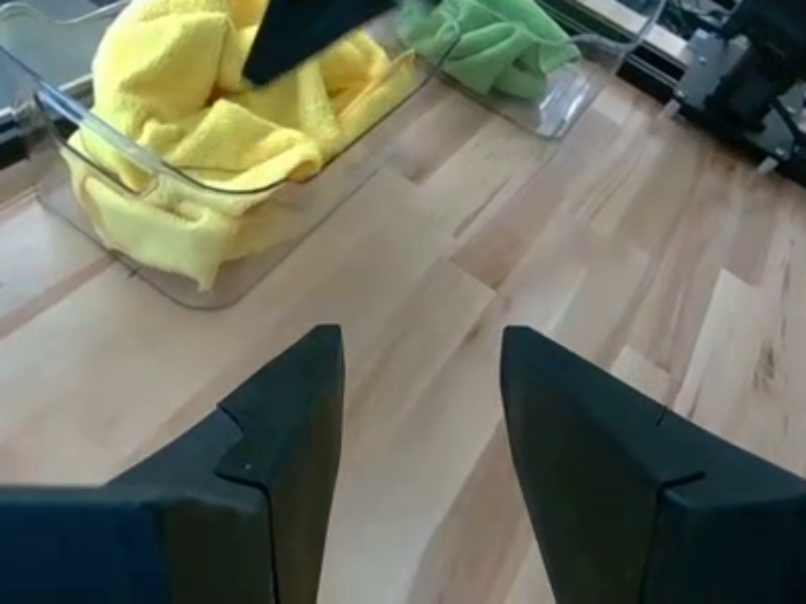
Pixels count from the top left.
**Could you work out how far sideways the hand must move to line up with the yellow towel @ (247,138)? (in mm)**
70 mm to the left

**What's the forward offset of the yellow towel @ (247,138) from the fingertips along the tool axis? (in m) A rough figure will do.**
0.22 m

